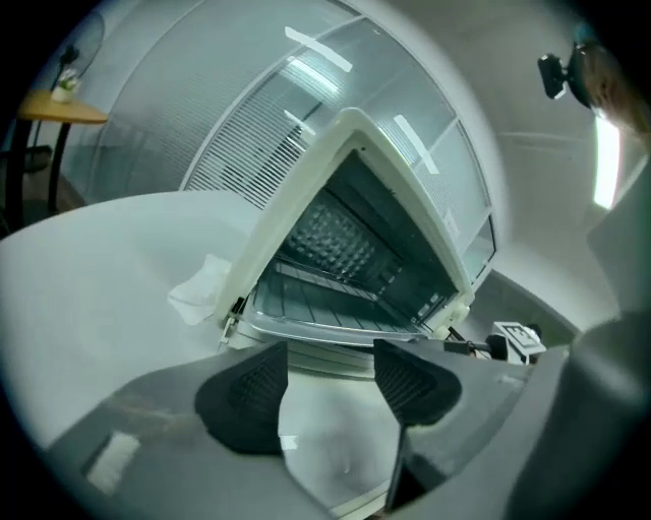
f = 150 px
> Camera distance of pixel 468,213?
44.7 in
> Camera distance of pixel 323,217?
14.4 in
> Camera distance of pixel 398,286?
14.6 in
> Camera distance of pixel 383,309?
13.9 in
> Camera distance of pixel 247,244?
4.8 in
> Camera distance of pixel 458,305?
9.8 in
